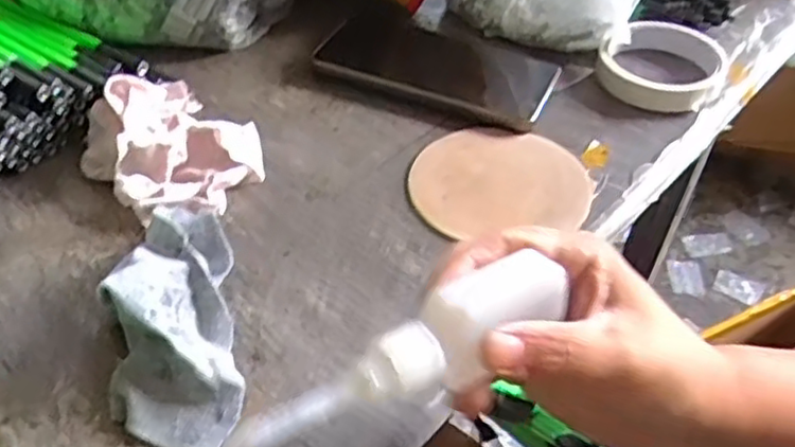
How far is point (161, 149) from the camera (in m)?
0.41
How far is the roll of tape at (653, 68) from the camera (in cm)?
52.2
